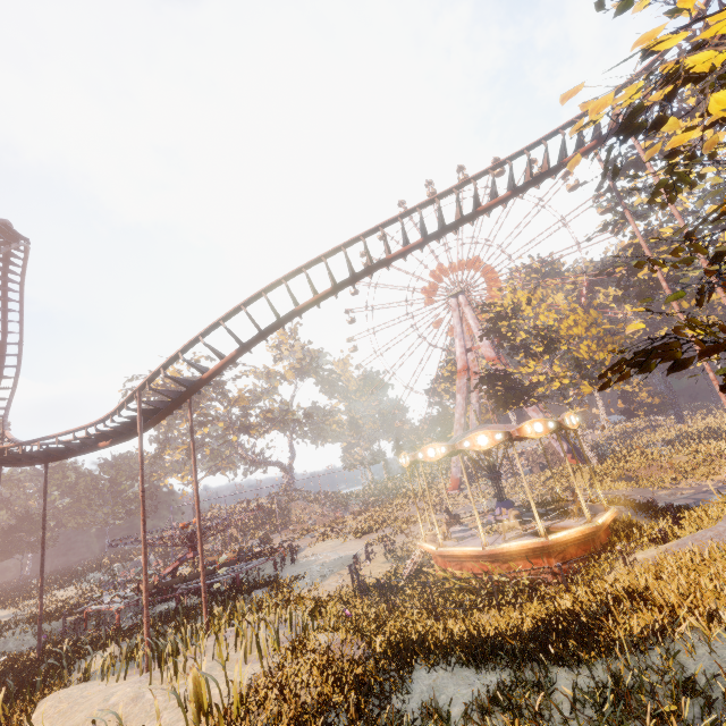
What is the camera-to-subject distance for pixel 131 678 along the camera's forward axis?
11.3m

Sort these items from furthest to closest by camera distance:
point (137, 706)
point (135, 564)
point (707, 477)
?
point (135, 564) → point (707, 477) → point (137, 706)

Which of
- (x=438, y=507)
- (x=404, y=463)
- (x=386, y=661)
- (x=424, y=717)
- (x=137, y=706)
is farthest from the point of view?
(x=438, y=507)

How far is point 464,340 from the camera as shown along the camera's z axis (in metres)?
52.5

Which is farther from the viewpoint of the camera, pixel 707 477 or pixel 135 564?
pixel 135 564

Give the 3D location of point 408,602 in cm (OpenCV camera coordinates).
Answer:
(175, 916, 1386)

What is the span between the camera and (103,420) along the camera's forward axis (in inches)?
639

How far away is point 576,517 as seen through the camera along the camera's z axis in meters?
13.5

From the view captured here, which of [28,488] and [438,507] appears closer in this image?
[438,507]

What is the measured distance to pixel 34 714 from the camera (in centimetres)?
1030

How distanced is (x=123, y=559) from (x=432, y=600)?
161ft

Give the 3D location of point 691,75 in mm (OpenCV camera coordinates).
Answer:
(2401, -2103, 2654)

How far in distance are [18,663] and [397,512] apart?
28.2m

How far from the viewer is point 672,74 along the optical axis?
2.77 meters

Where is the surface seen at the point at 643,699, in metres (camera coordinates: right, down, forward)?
(3.44, 4.12, 4.45)

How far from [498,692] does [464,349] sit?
48.2m

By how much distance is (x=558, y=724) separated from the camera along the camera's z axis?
4.50m

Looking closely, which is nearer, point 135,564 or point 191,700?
point 191,700

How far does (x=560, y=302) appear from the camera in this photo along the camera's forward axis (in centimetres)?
7531

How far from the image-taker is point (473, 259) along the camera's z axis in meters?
54.9

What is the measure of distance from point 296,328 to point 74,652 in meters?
60.7

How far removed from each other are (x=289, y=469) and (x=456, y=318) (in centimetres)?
3793

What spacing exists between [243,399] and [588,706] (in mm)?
53424
